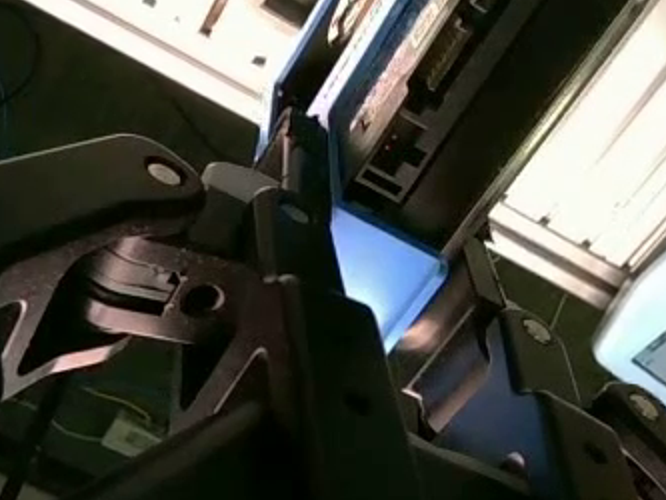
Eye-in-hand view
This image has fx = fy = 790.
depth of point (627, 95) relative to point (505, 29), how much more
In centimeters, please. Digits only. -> 41.2
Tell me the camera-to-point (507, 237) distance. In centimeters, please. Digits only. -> 59.5
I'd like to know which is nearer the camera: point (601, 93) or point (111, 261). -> point (111, 261)
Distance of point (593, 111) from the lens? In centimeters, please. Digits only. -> 54.6
